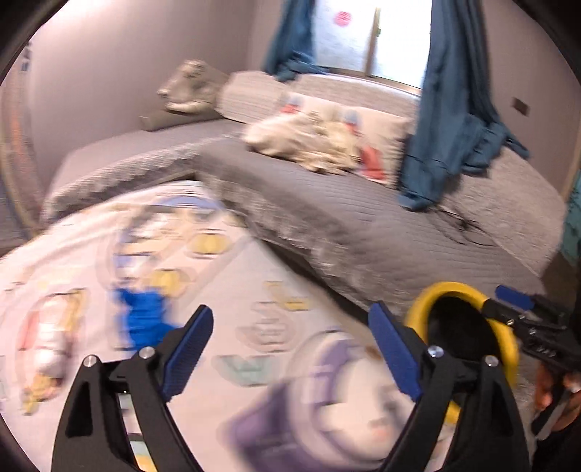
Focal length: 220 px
Which one is closer to the lens, the spot at pixel [448, 183] or the spot at pixel [303, 390], in this image?
Options: the spot at pixel [303, 390] | the spot at pixel [448, 183]
the spot at pixel [303, 390]
Which one is closer to the lens, the spot at pixel [294, 164] or the spot at pixel [340, 203], in this image?
Options: the spot at pixel [294, 164] | the spot at pixel [340, 203]
the spot at pixel [340, 203]
Which one is closer to the lens, the spot at pixel [251, 102] or the spot at pixel [419, 207], in this image?
Options: the spot at pixel [419, 207] | the spot at pixel [251, 102]
the spot at pixel [419, 207]
How far from the spot at pixel [419, 207] is the spot at pixel [251, 102]?
Options: 2079 mm | 1465 mm
1465 mm
Camera-to-spot at pixel [234, 232] range?
Options: 81 mm | 165 mm | 691 mm | 338 mm
338 mm
Between the spot at pixel [234, 232] and the spot at pixel [448, 183], how far is it?
Options: 525 mm | 1042 mm | 265 mm | 2065 mm
1042 mm
